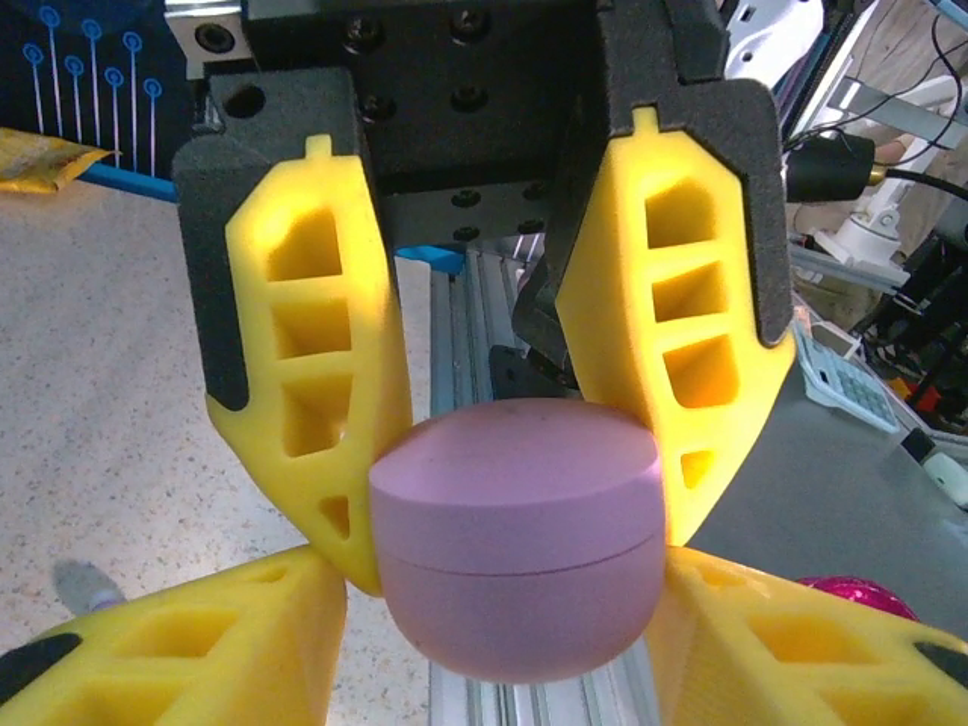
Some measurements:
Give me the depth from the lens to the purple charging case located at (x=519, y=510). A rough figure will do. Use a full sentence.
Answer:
The z-distance from the camera to the purple charging case located at (x=519, y=510) is 64 millimeters.
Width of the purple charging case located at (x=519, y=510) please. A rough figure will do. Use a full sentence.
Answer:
Edge to edge, the purple charging case located at (x=519, y=510) spans 36 millimeters.
